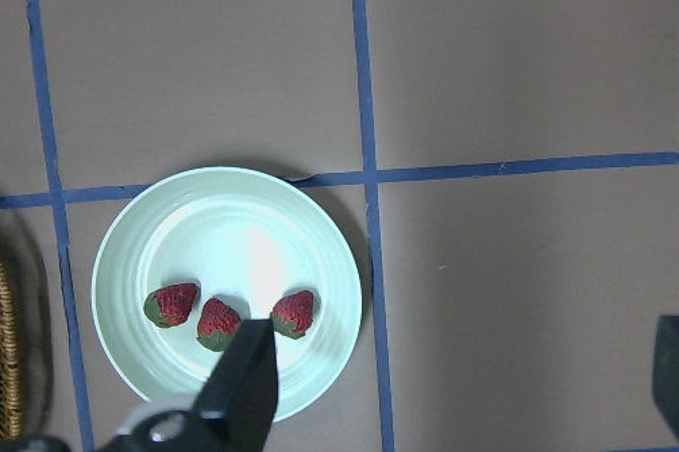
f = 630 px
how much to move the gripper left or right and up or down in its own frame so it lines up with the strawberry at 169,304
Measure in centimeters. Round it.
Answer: Left: 20 centimeters; down: 11 centimeters.
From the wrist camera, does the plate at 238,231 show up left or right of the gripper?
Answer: Left.
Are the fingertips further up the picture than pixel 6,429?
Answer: Yes.
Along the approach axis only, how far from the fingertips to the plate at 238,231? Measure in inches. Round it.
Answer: 12 inches.
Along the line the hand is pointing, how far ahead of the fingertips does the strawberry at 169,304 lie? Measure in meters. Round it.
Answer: 0.27 meters.
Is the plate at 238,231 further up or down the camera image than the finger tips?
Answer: Up.
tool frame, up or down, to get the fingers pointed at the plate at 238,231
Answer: Down.
